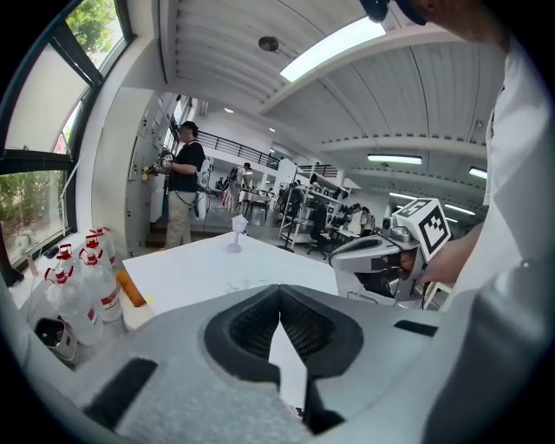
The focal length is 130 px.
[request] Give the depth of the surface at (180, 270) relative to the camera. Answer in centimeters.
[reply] 38.6 cm from the camera.
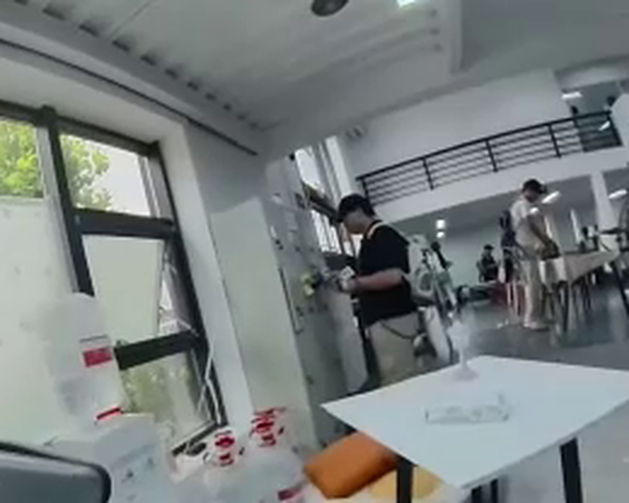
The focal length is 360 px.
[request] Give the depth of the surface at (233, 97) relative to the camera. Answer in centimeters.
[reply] 309.0 cm from the camera.
